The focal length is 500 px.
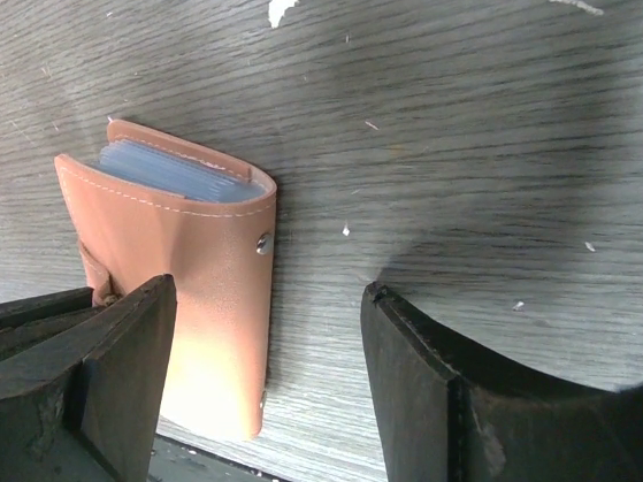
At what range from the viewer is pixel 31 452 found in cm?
6.0

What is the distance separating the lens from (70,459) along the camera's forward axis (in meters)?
0.072

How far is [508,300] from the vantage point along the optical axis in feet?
0.433

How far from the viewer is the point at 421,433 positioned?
0.093m

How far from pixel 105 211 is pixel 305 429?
0.117 metres

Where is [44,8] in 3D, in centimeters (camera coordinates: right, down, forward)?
(-9.5, -8.0, 16.0)

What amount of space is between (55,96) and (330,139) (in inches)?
4.57

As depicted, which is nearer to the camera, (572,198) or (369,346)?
(572,198)

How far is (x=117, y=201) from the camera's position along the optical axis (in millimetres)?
144

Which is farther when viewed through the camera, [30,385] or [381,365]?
[381,365]

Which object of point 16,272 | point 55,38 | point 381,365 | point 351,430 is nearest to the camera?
point 381,365

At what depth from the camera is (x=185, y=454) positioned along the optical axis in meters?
0.268

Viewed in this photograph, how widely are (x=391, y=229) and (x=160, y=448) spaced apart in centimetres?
21.8

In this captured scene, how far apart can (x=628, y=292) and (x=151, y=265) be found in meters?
0.128

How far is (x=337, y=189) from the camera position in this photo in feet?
0.459

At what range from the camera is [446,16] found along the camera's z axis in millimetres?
107

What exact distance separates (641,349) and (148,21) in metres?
0.156

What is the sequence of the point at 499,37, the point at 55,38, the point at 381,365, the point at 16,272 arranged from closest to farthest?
the point at 499,37, the point at 381,365, the point at 55,38, the point at 16,272

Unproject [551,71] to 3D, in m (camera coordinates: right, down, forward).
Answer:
(0.046, -0.034, 0.103)

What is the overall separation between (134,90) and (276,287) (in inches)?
3.20

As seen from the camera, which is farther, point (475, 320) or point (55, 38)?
point (55, 38)

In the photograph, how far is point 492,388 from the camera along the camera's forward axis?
72mm

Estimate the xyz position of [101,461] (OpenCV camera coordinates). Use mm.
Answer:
(-39, 39, 84)
